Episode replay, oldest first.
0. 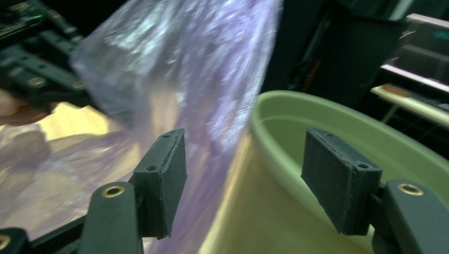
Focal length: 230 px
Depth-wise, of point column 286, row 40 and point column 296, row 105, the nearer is point column 296, row 105.
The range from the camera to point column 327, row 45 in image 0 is 182.9 cm.
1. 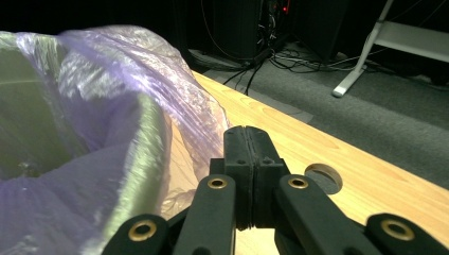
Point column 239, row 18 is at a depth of 141.6 cm.
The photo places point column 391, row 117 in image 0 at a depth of 162.0 cm.
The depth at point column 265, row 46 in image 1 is 176.0 cm.
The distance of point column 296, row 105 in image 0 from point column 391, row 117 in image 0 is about 172.5 cm.
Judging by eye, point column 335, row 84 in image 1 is 162.2 cm from the camera.
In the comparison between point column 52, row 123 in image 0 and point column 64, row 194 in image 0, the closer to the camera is point column 64, row 194 in image 0.
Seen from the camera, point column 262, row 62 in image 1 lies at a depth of 179.4 cm.
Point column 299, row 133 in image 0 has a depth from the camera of 30.5 cm.
